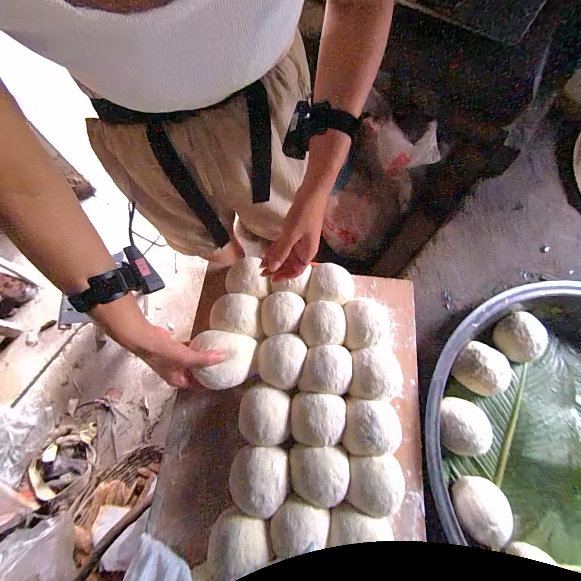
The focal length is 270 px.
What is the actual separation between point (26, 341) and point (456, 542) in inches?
64.49

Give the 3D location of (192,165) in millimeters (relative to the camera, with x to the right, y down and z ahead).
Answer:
(-150, -191, 418)

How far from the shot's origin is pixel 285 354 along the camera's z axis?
0.434 metres

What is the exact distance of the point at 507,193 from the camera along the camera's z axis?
634mm

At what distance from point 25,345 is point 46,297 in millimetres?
229

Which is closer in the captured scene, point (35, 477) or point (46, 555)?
point (46, 555)

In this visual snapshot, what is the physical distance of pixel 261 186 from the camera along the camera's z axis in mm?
486

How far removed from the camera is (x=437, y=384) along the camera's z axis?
47.8 centimetres

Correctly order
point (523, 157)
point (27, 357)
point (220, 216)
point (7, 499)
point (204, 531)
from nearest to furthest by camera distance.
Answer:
point (204, 531) → point (220, 216) → point (523, 157) → point (7, 499) → point (27, 357)

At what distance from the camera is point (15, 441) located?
1083 millimetres

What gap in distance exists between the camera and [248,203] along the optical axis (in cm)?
52.1

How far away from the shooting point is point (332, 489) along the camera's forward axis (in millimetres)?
370

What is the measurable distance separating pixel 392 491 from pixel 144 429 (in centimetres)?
104.8

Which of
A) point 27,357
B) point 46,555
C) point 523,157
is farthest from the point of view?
point 27,357

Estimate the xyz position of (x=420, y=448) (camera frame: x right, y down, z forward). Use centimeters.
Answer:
(21.1, 25.7, 44.4)

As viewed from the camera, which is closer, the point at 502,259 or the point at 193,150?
the point at 193,150

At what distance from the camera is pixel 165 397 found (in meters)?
1.120

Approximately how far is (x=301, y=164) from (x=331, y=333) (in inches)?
12.69

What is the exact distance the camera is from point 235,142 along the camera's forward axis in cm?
40.5

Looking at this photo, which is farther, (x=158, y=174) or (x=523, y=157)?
(x=523, y=157)

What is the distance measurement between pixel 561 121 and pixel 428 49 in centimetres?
37.2

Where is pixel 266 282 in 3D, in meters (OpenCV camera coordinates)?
(-0.043, -0.014, 0.499)

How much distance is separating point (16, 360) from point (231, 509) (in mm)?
1381
